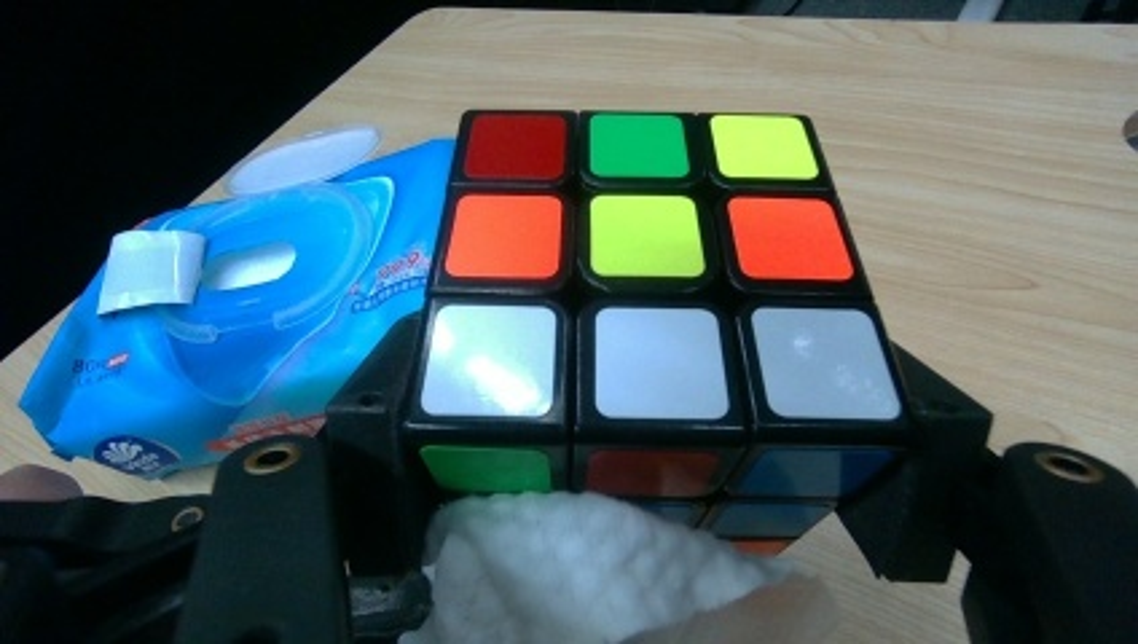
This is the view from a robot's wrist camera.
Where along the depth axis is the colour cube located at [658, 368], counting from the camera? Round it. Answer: About 7 centimeters.
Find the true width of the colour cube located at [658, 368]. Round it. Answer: About 6 centimeters.
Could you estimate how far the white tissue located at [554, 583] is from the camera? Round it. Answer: The depth is 7 centimeters.
